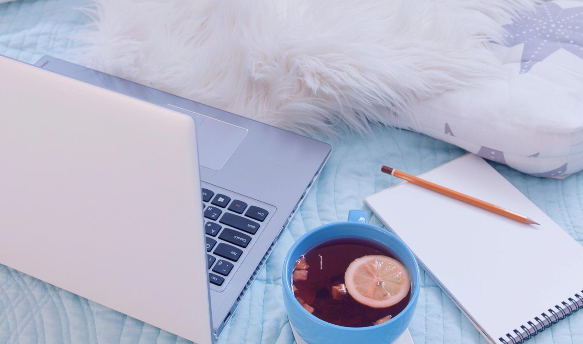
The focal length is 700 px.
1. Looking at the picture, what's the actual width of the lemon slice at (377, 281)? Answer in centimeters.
5.4 cm
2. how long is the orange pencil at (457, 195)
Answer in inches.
6.5 in
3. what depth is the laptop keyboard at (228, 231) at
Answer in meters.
0.649 m
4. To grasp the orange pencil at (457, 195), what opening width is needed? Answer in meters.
0.006 m
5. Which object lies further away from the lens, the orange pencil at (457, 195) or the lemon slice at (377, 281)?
the orange pencil
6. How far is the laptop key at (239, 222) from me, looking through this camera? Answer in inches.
25.9 in
